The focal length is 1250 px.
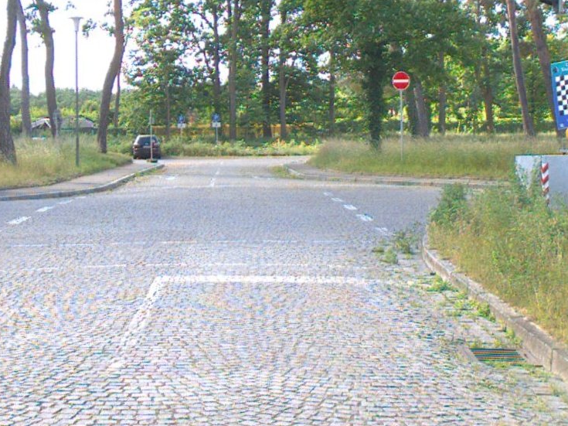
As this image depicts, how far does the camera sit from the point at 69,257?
1578 cm

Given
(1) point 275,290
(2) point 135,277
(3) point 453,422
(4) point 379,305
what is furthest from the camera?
(2) point 135,277

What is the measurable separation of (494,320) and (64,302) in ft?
12.7

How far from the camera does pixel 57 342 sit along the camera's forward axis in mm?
9257

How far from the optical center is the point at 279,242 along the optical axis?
57.0 feet

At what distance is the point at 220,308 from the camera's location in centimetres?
1091

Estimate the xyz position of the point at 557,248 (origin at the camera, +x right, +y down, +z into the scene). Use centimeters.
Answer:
(269, 33, 1236)

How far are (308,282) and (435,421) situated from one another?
613 centimetres

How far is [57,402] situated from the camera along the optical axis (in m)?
7.08

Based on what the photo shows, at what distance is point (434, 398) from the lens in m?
7.42

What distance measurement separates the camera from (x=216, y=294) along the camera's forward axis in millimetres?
12047

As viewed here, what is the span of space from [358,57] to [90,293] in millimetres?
37029

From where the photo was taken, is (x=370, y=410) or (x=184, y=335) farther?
(x=184, y=335)

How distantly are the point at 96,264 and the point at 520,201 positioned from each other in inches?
199

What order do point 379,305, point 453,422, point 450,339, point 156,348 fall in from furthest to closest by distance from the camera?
point 379,305 → point 450,339 → point 156,348 → point 453,422

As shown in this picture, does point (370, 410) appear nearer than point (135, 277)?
Yes

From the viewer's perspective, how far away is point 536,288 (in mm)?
10814

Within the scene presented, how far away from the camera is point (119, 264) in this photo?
14814 mm

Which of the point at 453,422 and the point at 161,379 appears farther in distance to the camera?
the point at 161,379

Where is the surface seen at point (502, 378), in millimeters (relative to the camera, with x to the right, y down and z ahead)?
(1430, 1029, 8283)

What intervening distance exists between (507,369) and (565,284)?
195cm

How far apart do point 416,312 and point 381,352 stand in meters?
2.02

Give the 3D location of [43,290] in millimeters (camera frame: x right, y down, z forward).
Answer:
(-2383, 732, 12387)
